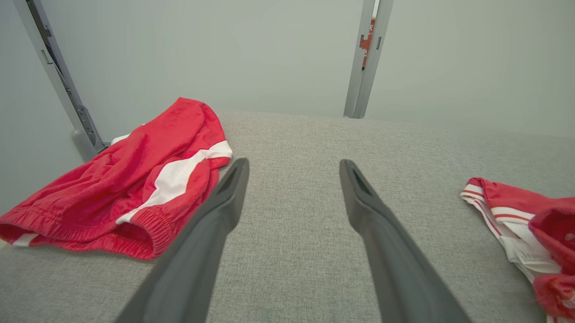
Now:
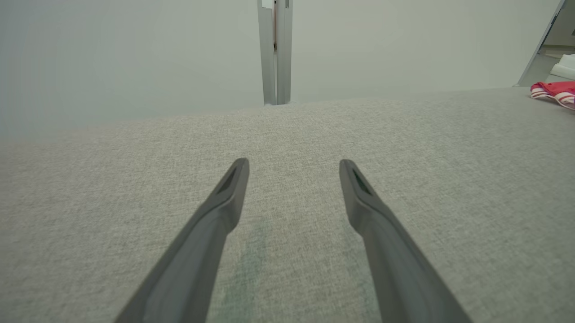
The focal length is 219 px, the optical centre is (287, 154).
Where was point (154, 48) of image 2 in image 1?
[278, 65]
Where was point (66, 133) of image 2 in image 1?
[249, 113]
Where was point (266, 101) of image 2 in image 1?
[345, 114]
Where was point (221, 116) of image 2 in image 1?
[328, 119]
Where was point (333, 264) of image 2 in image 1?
[387, 183]
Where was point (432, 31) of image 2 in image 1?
[505, 76]
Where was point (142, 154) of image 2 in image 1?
[296, 130]
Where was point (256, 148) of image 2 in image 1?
[353, 138]
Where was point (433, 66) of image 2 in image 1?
[502, 107]
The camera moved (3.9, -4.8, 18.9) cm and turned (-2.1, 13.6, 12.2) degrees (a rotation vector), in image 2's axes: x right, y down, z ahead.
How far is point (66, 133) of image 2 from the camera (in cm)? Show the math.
Same point in image 1: (249, 113)
Lens distortion: too large to triangulate
Depth by eye ≈ 22.2 cm
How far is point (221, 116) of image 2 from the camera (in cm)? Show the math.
Same point in image 1: (328, 119)
Lens distortion: small
Corrected for the turn = (328, 119) rotated by (2.1, -13.6, -12.2) degrees = (267, 109)
Disparity in x = 267 − 221 = 46 px
Pixels from centre = 267 − 287 = -20 px
Depth = (focal length × move right − pixels from centre × move ahead) ÷ disparity = (219 × 3.9 − (-20) × 18.9) ÷ 46 = (854.1 − (-378)) ÷ 46 = 1232.1 ÷ 46 = 26.8 cm
